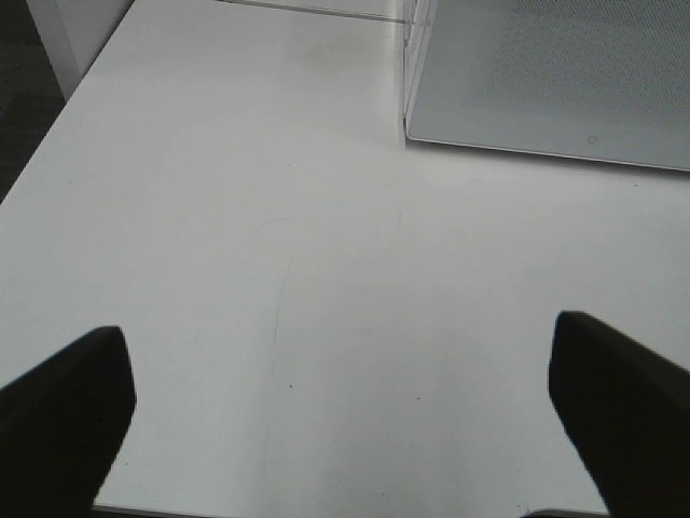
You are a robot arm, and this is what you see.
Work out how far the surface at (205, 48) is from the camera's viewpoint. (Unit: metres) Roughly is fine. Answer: 0.64
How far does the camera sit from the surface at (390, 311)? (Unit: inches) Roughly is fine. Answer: 17
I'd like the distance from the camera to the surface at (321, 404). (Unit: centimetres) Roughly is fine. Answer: 38
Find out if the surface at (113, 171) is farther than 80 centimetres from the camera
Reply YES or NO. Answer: NO
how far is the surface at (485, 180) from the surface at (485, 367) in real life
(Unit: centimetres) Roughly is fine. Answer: 20
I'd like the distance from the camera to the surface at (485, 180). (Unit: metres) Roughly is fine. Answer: 0.53
